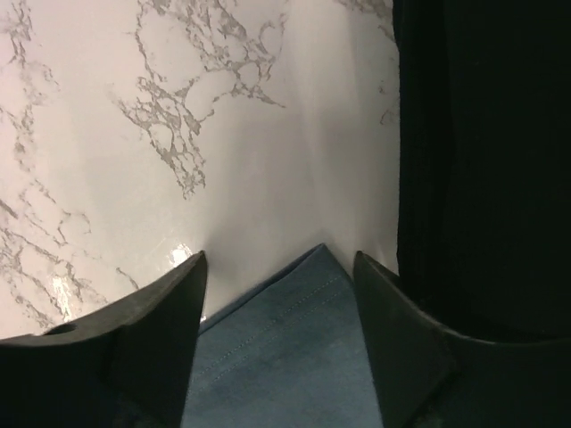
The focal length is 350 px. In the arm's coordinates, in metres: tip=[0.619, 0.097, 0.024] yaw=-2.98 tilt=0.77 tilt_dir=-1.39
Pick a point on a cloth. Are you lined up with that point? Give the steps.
Cloth: at (280, 360)
Going straight down, the gripper lands at: (279, 260)
Offset right in the picture ≈ -0.001 m
Offset up in the picture ≈ -0.048 m
Picture right, in the arm's axes = (cos(yaw), sin(yaw)) = (cos(-2.98), sin(-2.98)) = (-0.987, -0.161)
Picture up, in the arm's axes = (-sin(yaw), cos(yaw)) = (0.161, -0.987)
Move = offset right · picture right + offset up · picture up = -0.001 · (-0.987, -0.161) + (-0.048) · (0.161, -0.987) = (-0.007, 0.048) m
Goal = tip + move = (0.619, 0.097) + (-0.007, 0.048) = (0.612, 0.145) m
Length of the move = √((-0.007)² + 0.048²) = 0.049 m
Lined up (within 0.02 m)? 0.049 ≥ 0.02, so no
